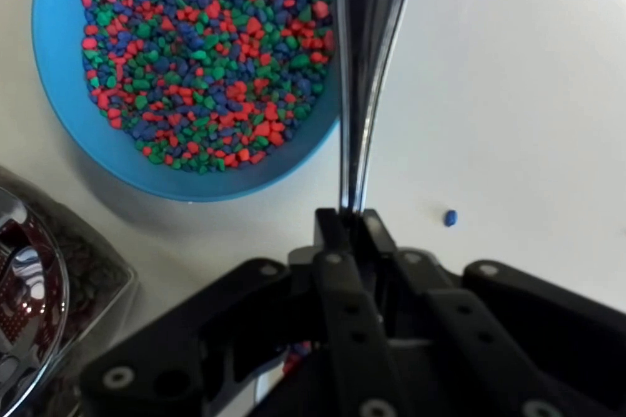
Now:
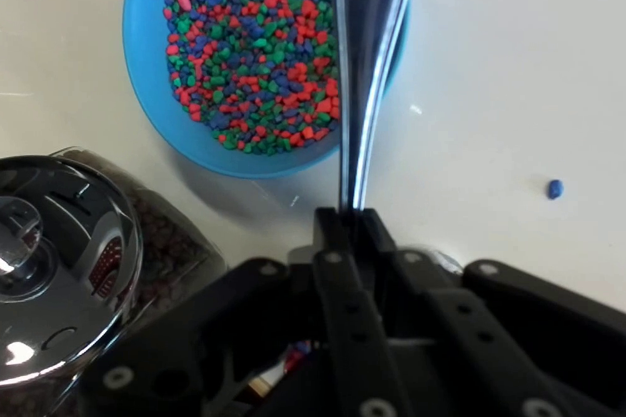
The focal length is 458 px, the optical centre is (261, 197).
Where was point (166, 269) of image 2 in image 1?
[87, 300]
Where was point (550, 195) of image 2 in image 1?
[447, 222]
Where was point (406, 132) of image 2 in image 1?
[330, 157]
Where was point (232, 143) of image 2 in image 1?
[159, 157]
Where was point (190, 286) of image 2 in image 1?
[111, 316]
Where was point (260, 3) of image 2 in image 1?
[200, 10]
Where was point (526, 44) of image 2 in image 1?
[440, 89]
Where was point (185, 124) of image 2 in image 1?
[103, 130]
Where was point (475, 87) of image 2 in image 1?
[395, 122]
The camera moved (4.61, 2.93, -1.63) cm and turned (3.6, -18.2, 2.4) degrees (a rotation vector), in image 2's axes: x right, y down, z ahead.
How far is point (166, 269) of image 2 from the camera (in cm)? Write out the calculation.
Match in image 1: (87, 300)
Lens distortion: small
Without the rotation = (87, 300) rotated by (-3.6, 18.2, -2.4) degrees = (243, 327)
Disparity in x = 243 - 166 = 77 px
Pixels from centre = 243 - 261 = -18 px
Depth = (focal length * move right - pixels from centre * move ahead) / disparity = (458 * 4.61 - (-18) * (-1.63)) / 77 = (2111.38 - 29.34) / 77 = 2082.04 / 77 = 27.0 cm
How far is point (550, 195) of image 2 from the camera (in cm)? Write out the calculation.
Match in image 1: (447, 222)
Lens distortion: small
Without the rotation = (447, 222) rotated by (-3.6, 18.2, -2.4) degrees = (653, 247)
Disparity in x = 653 - 550 = 103 px
Pixels from centre = 653 - 261 = 392 px
Depth = (focal length * move right - pixels from centre * move ahead) / disparity = (458 * 4.61 - 392 * (-1.63)) / 103 = (2111.38 - (-638.96)) / 103 = 2750.34 / 103 = 26.7 cm
